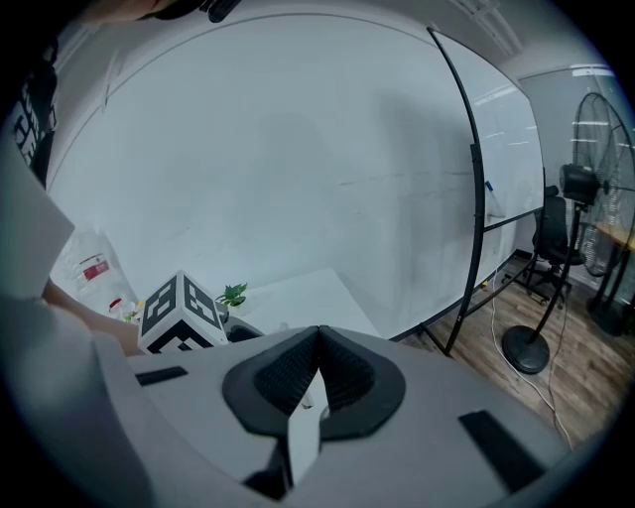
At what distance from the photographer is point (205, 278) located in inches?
22.60

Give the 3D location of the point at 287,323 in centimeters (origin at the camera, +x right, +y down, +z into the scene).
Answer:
(-8.2, 18.5, 35.5)

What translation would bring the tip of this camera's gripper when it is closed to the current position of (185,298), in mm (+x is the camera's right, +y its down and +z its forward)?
(-116, -10, 0)

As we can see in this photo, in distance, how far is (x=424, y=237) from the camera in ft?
2.419

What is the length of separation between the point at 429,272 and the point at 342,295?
0.738 metres

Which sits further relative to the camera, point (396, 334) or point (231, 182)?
point (396, 334)

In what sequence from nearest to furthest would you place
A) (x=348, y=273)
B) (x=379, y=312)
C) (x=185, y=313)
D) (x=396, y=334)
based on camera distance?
(x=185, y=313) < (x=348, y=273) < (x=379, y=312) < (x=396, y=334)

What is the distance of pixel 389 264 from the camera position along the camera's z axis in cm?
73.4

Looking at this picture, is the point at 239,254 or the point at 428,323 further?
the point at 428,323

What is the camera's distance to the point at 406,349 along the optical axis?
2.61 inches

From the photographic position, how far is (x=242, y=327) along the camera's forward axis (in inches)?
8.29

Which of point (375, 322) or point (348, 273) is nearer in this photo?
point (348, 273)

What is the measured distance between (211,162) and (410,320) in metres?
1.429

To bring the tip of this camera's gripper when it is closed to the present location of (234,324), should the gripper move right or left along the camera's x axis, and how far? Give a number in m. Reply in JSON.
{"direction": "left", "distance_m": 0.126}

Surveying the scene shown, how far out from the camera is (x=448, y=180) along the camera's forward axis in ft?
2.210

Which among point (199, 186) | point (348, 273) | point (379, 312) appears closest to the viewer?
point (199, 186)

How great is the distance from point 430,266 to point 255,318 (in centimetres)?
97.2

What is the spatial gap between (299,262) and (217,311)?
18.85 inches

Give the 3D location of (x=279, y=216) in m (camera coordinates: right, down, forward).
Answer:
(-0.158, -0.136, 0.569)

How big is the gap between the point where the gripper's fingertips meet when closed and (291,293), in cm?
40.3

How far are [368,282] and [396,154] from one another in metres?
0.640

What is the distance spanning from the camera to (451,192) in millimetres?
700

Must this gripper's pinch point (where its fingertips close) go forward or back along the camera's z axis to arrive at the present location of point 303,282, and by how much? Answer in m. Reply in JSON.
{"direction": "forward", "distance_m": 0.437}

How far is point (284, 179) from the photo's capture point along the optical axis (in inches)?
21.02

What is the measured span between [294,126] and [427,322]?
58.30 inches

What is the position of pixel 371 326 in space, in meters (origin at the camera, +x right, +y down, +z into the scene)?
(0.111, 0.161, 0.291)

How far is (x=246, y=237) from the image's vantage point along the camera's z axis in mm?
565
